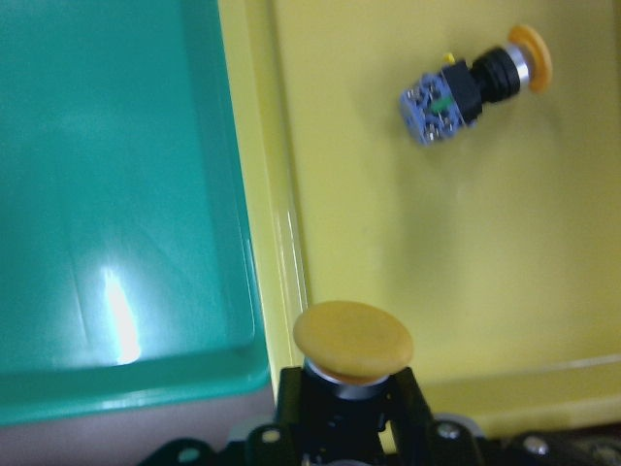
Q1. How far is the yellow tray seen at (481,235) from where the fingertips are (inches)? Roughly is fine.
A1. About 6 in.

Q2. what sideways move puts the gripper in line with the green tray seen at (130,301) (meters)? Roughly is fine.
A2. Estimate: 0.13 m to the left.

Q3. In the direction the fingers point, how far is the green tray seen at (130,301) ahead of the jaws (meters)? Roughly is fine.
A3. That'd be 0.12 m.

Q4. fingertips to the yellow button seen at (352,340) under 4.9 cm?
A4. yes

